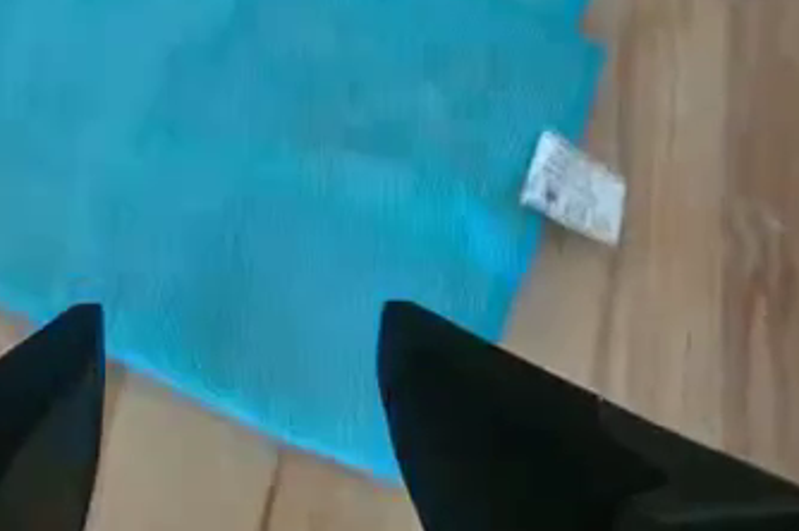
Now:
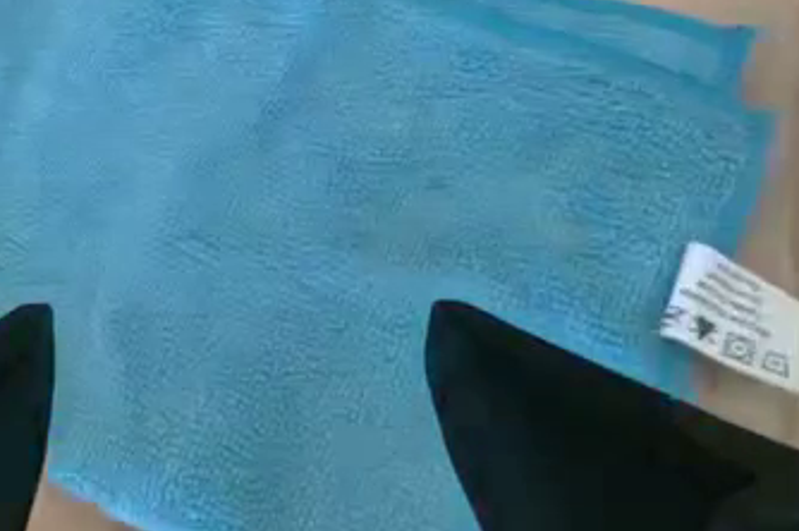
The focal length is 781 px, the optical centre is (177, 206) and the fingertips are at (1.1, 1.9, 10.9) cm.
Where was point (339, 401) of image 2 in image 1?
[279, 257]
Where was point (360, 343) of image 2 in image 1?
[296, 211]
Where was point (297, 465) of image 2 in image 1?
[245, 306]
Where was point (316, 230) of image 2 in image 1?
[260, 125]
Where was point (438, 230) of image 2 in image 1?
[356, 124]
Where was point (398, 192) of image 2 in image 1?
[326, 95]
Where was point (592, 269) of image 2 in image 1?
[472, 153]
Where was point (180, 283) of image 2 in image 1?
[151, 167]
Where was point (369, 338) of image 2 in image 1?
[303, 208]
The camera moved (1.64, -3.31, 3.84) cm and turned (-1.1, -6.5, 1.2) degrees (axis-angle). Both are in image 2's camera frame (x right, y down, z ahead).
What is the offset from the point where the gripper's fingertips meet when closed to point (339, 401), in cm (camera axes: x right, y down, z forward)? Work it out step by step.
Same point in image 1: (279, 257)
Lens distortion: small
Without the rotation = (279, 257) rotated by (1.1, 6.5, -1.2) degrees = (372, 240)
Disparity in y = 240 - 401 = -161 px
Pixels from centre = 240 - 206 = 34 px
Depth = (focal length * move down - pixels from centre * move ahead) / disparity = (781 * (-3.31) - 34 * 3.84) / (-161) = (-2585.11 - 130.56) / (-161) = -2715.67 / (-161) = 16.9 cm
Right of the camera = (x - centre x) * depth / focal length = (339 - 177) * 16.9 / 781 = 3.5 cm
Down from the camera = (y - centre y) * depth / focal length = (401 - 206) * 16.9 / 781 = 4.2 cm
Offset = (right, down, depth) - fingertips = (3.5, 4.2, 16.9) - (1.1, 1.9, 10.9) = (2.4, 2.3, 6.0) cm
Is that point where the fingertips would close? no
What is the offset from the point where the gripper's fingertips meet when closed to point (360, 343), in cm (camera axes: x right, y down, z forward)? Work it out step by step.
Same point in image 1: (296, 211)
Lens distortion: small
Without the rotation = (296, 211) rotated by (1.1, 6.5, -1.2) degrees = (389, 192)
Disparity in y = 192 - 343 = -151 px
Pixels from centre = 192 - 206 = -14 px
Depth = (focal length * move down - pixels from centre * move ahead) / disparity = (781 * (-3.31) - (-14) * 3.84) / (-151) = (-2585.11 - (-53.76)) / (-151) = -2531.35 / (-151) = 16.8 cm
Right of the camera = (x - centre x) * depth / focal length = (360 - 177) * 16.8 / 781 = 3.9 cm
Down from the camera = (y - centre y) * depth / focal length = (343 - 206) * 16.8 / 781 = 2.9 cm
Offset = (right, down, depth) - fingertips = (3.9, 2.9, 16.8) - (1.1, 1.9, 10.9) = (2.8, 1.0, 5.9) cm
Is that point where the fingertips would close? no
